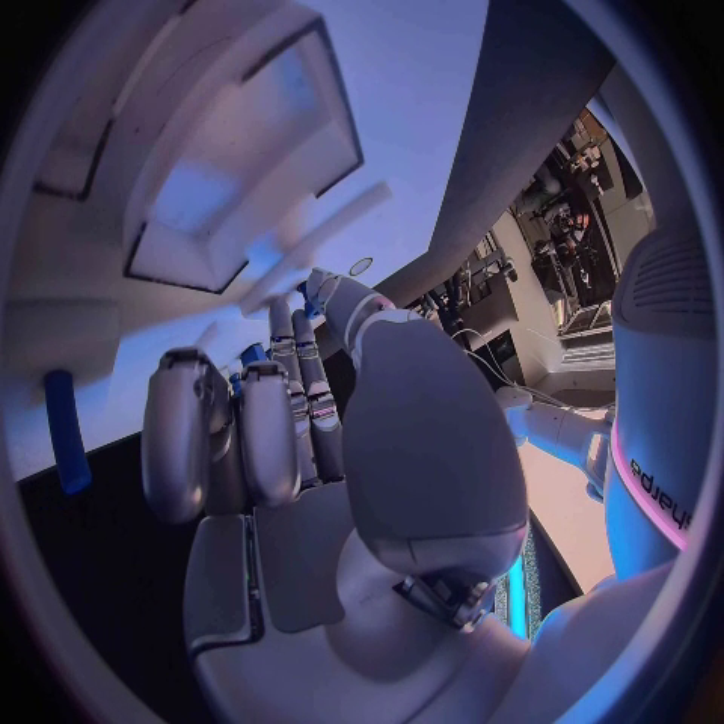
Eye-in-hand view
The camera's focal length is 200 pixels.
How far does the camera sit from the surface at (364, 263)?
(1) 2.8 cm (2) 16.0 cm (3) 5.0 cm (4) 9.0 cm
2
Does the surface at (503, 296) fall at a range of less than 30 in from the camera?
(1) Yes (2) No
2
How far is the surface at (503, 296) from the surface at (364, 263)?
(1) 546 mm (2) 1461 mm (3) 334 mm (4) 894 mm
2
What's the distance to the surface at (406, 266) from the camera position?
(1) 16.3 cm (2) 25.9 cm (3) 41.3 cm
2
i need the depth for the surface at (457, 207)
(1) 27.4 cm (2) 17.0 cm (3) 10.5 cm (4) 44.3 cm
2
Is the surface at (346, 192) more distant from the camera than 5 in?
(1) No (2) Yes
1
